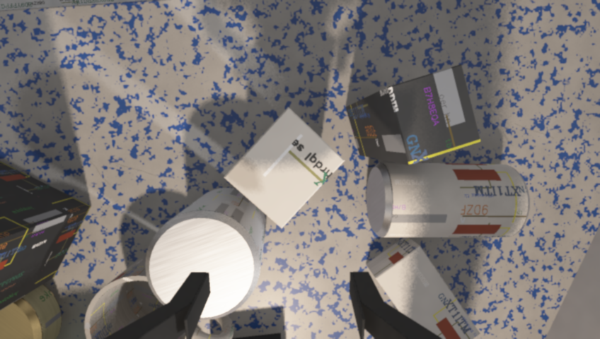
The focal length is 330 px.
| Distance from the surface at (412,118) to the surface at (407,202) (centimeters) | 8.9 cm |
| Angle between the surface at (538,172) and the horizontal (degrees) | 0 deg |
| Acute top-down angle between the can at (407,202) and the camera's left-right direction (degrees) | 1 deg |
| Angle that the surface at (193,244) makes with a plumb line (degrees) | 90 deg |
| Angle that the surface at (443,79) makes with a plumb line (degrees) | 90 deg |
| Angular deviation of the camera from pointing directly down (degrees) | 6 deg |
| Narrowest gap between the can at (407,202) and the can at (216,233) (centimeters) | 9.7 cm |
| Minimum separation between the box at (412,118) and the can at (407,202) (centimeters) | 0.8 cm |
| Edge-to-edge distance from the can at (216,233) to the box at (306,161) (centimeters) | 1.9 cm |
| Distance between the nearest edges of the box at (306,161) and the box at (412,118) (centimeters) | 3.6 cm |
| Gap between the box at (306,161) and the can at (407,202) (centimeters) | 4.8 cm |
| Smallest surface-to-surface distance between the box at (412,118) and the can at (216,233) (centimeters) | 10.8 cm |
